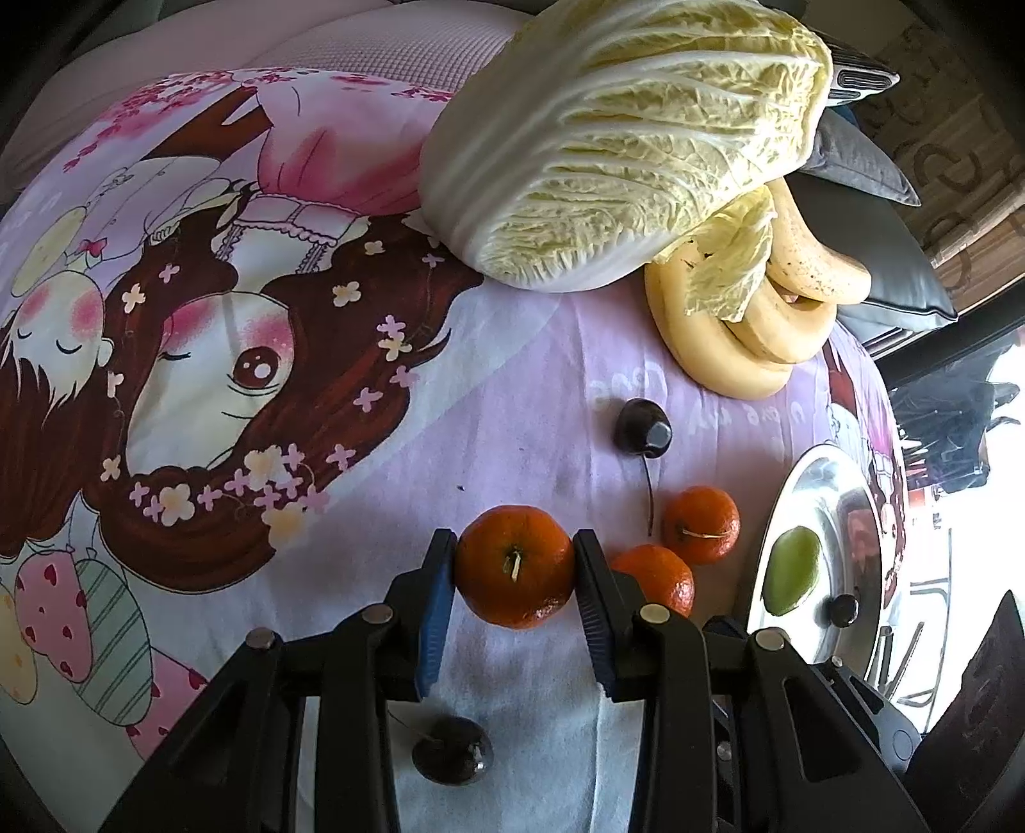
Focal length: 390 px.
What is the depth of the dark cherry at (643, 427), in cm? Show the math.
True span ≈ 2.5 cm
Edge pixels: (637, 454), (650, 401)
Span in the image = √((650 − 637)² + (454 − 401)²) = 55 px
Depth = focal length × true span / span in the image = 390 × 2.5 / 55 = 17.7 cm
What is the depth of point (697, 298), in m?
0.13
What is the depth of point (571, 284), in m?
0.16
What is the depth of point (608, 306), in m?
0.20
